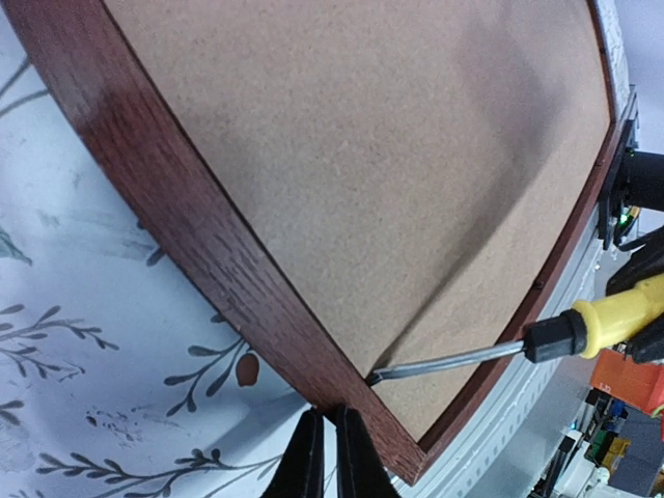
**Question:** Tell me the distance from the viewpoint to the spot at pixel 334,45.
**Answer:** roughly 7.6 centimeters

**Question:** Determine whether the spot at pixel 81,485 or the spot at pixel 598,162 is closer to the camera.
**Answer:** the spot at pixel 81,485

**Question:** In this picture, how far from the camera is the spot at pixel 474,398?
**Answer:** roughly 14.5 centimeters

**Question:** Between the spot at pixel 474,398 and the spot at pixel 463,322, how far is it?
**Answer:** roughly 4.5 centimeters

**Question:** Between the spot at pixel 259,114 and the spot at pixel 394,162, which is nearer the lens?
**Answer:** the spot at pixel 259,114

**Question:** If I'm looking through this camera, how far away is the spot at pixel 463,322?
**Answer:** roughly 13.3 centimeters

